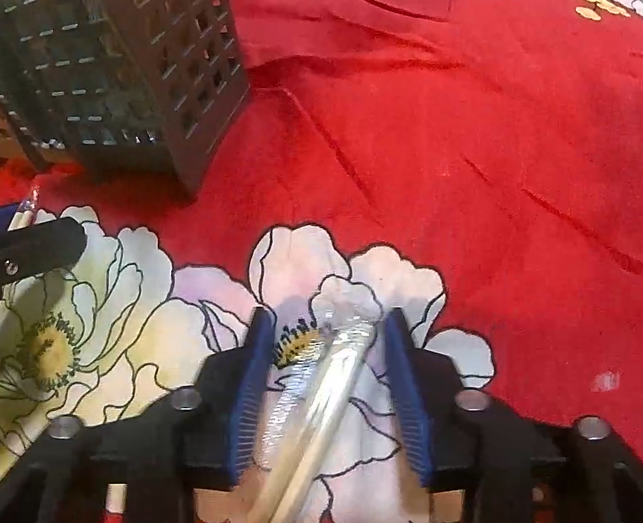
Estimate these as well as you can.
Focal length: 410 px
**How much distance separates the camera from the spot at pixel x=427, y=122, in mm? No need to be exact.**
153 mm

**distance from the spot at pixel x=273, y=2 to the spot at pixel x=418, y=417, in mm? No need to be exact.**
250 mm

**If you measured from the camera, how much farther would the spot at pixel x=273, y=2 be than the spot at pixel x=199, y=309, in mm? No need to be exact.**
93 mm

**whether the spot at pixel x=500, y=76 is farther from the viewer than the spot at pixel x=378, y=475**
Yep

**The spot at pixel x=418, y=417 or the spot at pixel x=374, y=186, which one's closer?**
The spot at pixel x=418, y=417

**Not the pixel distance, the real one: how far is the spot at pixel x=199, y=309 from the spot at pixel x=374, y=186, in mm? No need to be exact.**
74 mm

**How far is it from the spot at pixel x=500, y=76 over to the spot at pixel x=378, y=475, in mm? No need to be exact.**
164 mm

